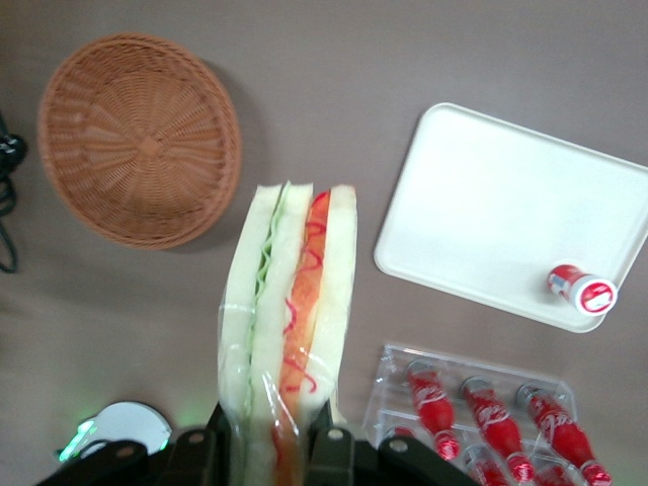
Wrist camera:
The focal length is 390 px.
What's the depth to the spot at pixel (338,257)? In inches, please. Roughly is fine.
about 6in
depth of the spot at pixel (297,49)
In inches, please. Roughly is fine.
about 22in
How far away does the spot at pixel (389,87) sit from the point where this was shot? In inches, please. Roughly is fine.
about 22in
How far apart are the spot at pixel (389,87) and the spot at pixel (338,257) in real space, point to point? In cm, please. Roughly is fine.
about 49cm
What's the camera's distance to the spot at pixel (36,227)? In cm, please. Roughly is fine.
about 64cm
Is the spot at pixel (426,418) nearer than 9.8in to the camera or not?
no
